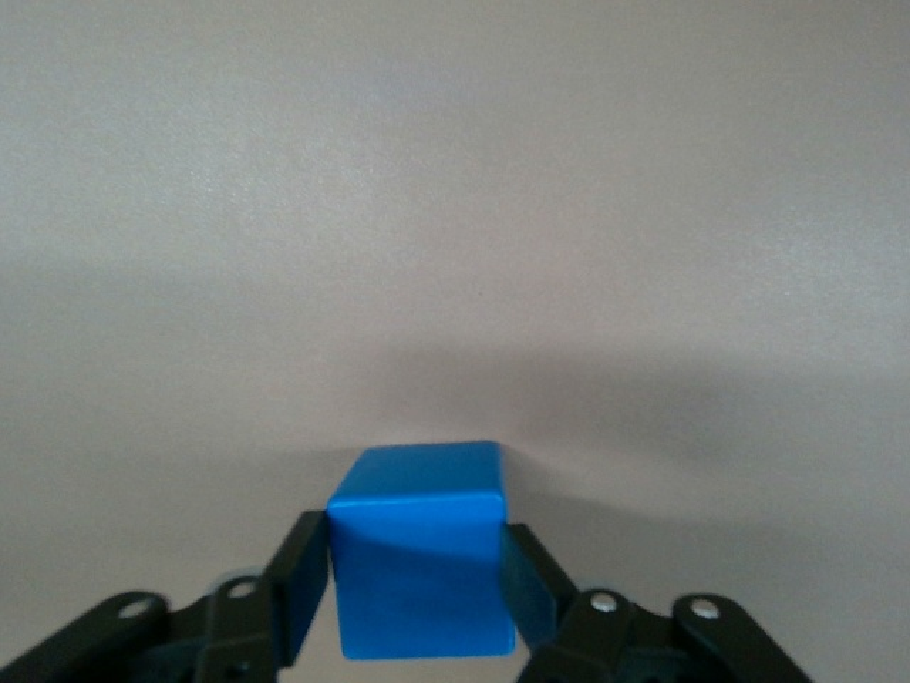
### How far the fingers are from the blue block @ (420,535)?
Roughly 0.7 inches

